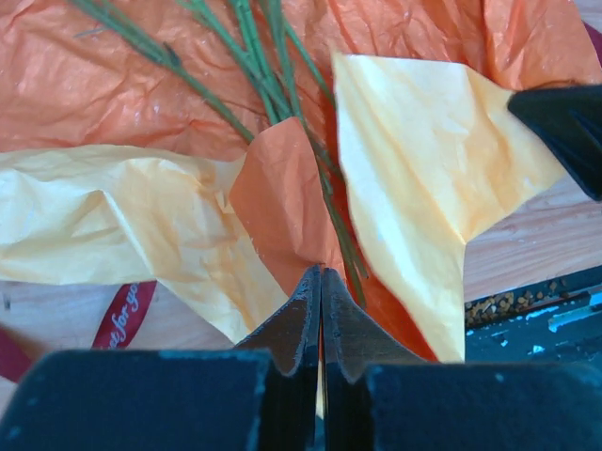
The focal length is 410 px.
How far do you reckon the point at (x=288, y=321) is from the point at (x=143, y=102)? Measure in meters. Number only.
0.22
Check: the point at (x=143, y=102) nearer than 0.6 m to camera?
yes
How far from the camera would you say the point at (x=138, y=315) is? Measure in meters. Number only.
0.27
What's the range from the camera to the point at (x=288, y=321)? Measure in meters. Number only.
0.09
How far away from the viewer does the point at (x=85, y=308) sit? Measure in meters. Number only.
0.26
Tell me how far into the scene the point at (x=400, y=355) sits, measured from the camera. Measure in meters. Number only.
0.08
In the actual world, the point at (x=261, y=345) is how far from the point at (x=559, y=74)? Measure in meters. Number only.
0.24
